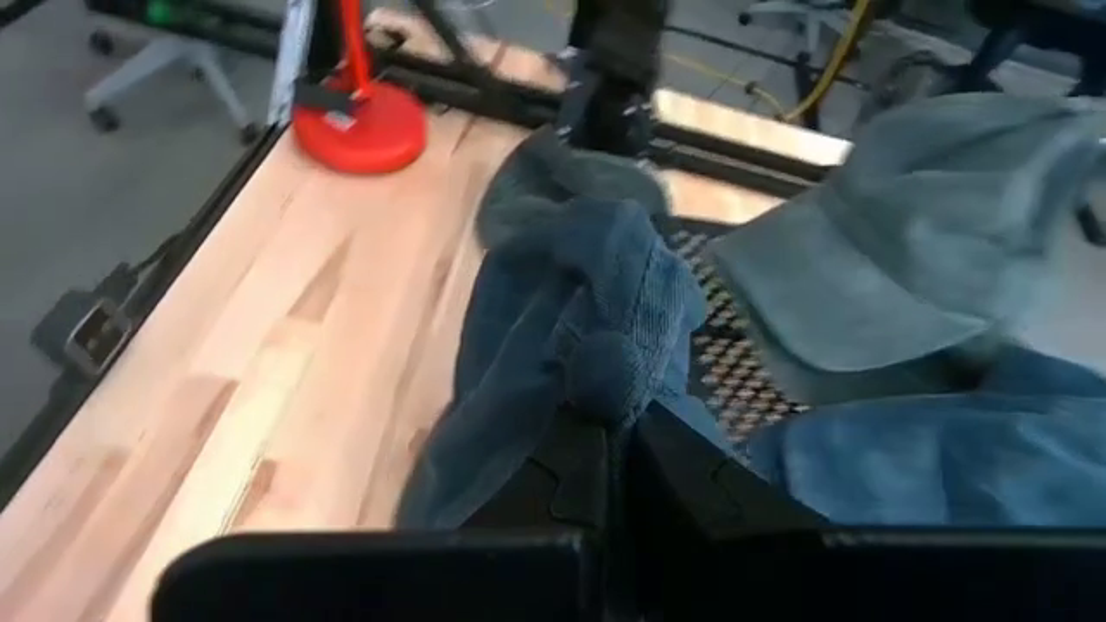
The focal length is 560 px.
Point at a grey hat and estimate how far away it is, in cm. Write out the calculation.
Pixel: (889, 265)
Edges: (861, 131), (1006, 320)
Apparent span = √((1006 − 861)² + (320 − 131)²) = 238 px
Actual span ≈ 15.7 cm
Depth = focal length × actual span / apparent span = 560 × 15.7 / 238 = 36.9 cm
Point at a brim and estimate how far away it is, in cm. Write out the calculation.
Pixel: (842, 317)
Edges: (750, 223), (914, 358)
Apparent span = √((914 − 750)² + (358 − 223)²) = 212 px
Actual span ≈ 13.6 cm
Depth = focal length × actual span / apparent span = 560 × 13.6 / 212 = 35.9 cm
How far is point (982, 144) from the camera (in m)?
0.34
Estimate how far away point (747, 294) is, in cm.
35.7
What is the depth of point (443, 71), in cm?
73.3
